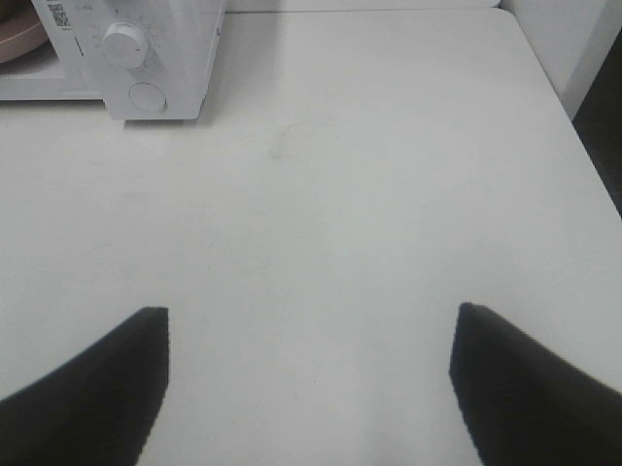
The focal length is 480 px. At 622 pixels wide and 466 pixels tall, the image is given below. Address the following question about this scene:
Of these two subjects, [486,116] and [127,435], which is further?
[486,116]

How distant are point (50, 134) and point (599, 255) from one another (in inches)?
21.70

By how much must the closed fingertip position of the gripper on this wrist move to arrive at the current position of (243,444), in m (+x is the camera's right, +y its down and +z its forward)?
(-0.045, 0.121, 0.203)

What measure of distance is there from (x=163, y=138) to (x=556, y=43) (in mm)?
458

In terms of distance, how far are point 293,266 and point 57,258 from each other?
20.5 cm

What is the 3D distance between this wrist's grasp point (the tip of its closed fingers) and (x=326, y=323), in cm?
26.2

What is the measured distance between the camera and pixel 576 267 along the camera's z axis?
404 millimetres

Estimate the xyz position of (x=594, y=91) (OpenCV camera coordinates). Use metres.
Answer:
(0.330, -0.143, 0.572)

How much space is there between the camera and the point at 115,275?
1.351ft

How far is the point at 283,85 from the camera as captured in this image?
57.9 cm

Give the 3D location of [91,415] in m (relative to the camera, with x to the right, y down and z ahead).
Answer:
(-0.036, 0.033, 0.080)

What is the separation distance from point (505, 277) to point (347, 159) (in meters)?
0.188

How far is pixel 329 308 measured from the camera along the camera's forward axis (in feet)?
1.266

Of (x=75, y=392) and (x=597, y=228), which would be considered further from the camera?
(x=597, y=228)

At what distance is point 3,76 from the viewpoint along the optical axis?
49.9 centimetres

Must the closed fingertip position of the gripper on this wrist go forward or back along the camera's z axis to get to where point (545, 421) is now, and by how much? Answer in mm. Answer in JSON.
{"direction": "back", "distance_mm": 40}

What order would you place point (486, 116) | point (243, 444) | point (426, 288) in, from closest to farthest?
point (243, 444) < point (426, 288) < point (486, 116)

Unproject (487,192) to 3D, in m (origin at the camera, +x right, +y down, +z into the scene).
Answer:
(0.166, -0.020, 0.460)

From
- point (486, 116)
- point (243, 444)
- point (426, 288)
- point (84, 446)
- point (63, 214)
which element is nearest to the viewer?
point (84, 446)

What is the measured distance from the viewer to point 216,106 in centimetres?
55.6

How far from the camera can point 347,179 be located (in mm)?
477

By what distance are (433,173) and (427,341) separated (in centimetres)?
18.0

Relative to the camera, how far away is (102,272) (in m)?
0.414

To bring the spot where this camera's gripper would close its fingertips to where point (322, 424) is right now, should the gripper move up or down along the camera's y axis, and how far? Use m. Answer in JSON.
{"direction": "down", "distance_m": 0.111}

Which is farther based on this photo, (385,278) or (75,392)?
(385,278)

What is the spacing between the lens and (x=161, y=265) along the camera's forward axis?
0.417 meters

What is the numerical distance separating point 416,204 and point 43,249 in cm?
33.7
